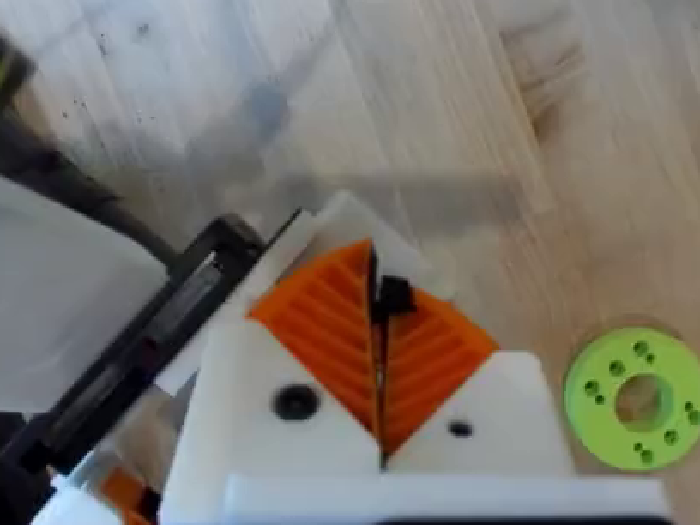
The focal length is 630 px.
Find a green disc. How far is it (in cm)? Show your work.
Position in the image: (639, 359)
Edge pixels: (586, 346), (689, 450)
Apparent span = √((689 - 586)² + (450 - 346)²) = 146 px
Real span ≈ 9.2 cm
Depth = focal length × real span / apparent span = 630 × 9.2 / 146 = 39.7 cm
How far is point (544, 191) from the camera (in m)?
0.391
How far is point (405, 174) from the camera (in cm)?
38.6
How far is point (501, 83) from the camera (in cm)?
38.5
